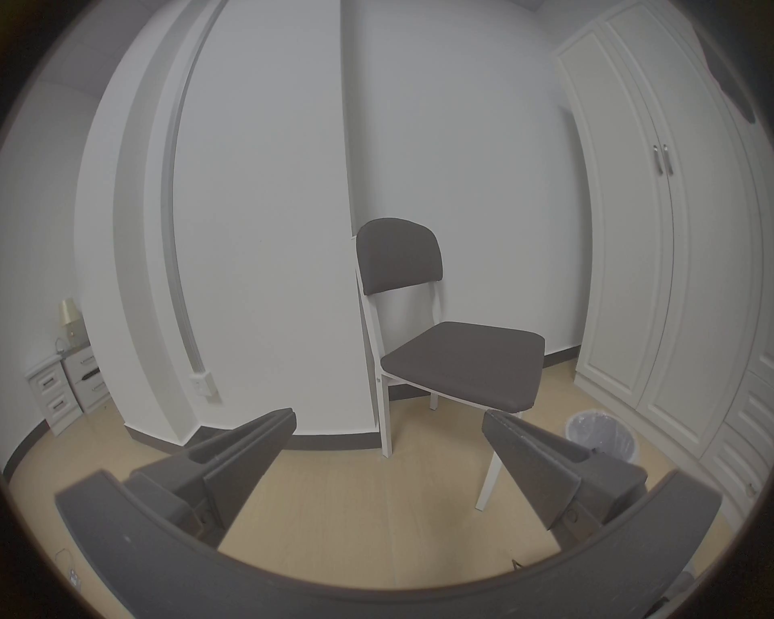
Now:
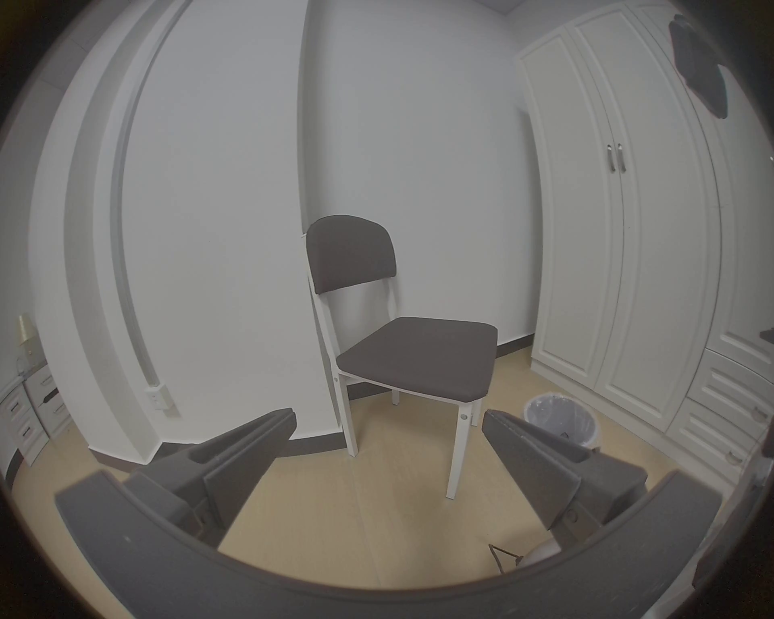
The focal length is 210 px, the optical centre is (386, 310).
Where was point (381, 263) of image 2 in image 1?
[427, 266]
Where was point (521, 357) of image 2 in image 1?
[565, 370]
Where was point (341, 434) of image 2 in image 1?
[377, 434]
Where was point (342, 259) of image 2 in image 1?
[390, 261]
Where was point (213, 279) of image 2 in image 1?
[265, 277]
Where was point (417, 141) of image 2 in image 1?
[463, 143]
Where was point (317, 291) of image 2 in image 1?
[365, 293]
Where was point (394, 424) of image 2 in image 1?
[430, 429]
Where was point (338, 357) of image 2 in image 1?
[382, 358]
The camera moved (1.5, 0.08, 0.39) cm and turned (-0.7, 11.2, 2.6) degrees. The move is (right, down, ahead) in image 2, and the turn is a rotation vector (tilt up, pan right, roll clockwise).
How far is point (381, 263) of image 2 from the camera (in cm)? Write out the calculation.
Same point in image 1: (427, 266)
Lens distortion: small
Corrected for the turn = (427, 266) rotated by (0.7, -11.2, -2.6) degrees = (383, 263)
Disparity in x = 383 - 381 = 2 px, too small to triangulate
Depth by eye: about 70.1 cm
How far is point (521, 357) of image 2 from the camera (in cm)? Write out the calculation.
Same point in image 1: (565, 370)
Lens distortion: too large to triangulate
Depth by eye: about 120.5 cm
